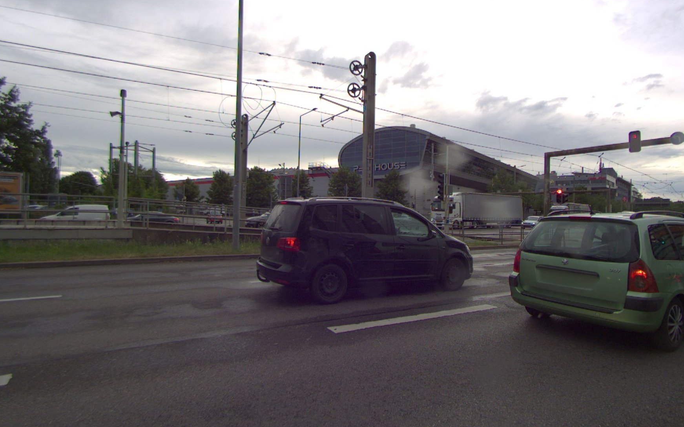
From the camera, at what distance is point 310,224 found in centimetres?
597

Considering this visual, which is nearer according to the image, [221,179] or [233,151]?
[233,151]

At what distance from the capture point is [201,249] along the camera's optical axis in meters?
10.9

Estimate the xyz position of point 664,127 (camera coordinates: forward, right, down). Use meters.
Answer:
(18.80, 15.83, -4.06)

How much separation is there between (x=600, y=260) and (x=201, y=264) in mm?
8092

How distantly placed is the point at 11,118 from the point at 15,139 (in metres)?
1.49

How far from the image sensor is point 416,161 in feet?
235

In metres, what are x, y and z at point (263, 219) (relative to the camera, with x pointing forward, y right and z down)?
(5.78, -1.17, 0.09)

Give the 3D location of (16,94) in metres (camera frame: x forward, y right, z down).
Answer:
(29.02, -24.42, -8.56)

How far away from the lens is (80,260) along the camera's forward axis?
9.09m

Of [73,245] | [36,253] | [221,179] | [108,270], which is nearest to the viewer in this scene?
[108,270]

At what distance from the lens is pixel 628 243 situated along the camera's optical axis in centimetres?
423

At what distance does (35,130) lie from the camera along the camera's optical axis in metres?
29.4

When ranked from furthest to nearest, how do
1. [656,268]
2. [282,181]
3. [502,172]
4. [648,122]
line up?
[502,172]
[282,181]
[648,122]
[656,268]

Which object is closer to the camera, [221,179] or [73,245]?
[73,245]

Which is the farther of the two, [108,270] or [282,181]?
[282,181]

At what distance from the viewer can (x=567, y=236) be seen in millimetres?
4670

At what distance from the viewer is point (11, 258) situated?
8.61 m

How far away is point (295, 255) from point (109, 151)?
147 ft

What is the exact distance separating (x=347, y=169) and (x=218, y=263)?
61.6 meters

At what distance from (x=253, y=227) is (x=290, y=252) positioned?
0.67 m

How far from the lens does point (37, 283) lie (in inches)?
269

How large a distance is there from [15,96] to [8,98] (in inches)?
22.0
